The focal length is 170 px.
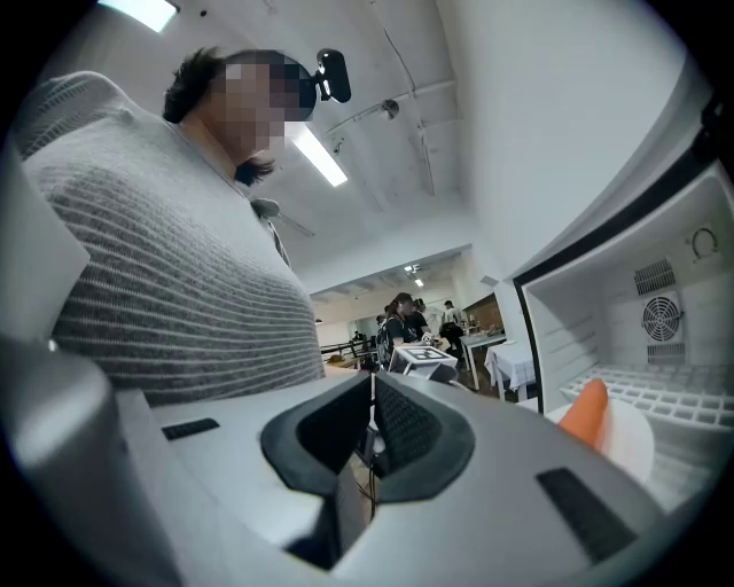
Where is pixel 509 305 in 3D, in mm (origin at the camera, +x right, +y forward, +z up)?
(1884, 1978, -200)

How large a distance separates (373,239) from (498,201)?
2071mm

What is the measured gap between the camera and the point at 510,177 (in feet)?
3.73

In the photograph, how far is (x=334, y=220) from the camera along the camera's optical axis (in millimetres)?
3275

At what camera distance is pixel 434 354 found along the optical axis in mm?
210

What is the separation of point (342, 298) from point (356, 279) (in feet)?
6.18

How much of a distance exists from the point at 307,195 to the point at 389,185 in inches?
52.91

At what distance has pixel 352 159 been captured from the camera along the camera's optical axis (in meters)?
1.97

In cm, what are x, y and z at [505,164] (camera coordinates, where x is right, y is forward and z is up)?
(122.5, 112.5, 115.9)

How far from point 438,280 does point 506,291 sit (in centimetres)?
236.4

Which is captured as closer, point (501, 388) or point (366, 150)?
point (501, 388)

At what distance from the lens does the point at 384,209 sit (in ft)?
9.94

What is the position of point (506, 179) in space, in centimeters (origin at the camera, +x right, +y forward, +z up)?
(128.5, 122.0, 106.3)

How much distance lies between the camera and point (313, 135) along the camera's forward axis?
1200mm

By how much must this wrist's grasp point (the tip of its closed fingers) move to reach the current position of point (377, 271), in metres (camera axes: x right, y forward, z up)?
(0.122, 2.897, 0.400)

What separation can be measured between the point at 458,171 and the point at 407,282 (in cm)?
294.4

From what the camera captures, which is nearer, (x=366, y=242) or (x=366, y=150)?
(x=366, y=150)

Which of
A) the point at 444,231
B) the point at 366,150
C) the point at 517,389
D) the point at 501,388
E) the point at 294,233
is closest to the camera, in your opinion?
the point at 517,389

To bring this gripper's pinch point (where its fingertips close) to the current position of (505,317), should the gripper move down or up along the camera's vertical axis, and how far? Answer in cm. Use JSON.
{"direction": "down", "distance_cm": 32.7}

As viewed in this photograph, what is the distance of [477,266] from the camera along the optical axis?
238.5 centimetres

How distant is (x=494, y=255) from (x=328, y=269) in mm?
2904

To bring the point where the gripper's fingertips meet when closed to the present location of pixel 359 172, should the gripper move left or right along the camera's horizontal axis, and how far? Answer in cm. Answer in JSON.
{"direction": "left", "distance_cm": 16.4}

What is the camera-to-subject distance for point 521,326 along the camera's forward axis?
1763 mm

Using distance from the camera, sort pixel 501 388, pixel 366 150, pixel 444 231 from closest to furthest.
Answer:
pixel 501 388 → pixel 366 150 → pixel 444 231

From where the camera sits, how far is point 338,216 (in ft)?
10.43

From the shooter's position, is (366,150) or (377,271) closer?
(366,150)

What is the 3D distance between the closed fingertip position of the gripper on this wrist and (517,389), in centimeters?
152.0
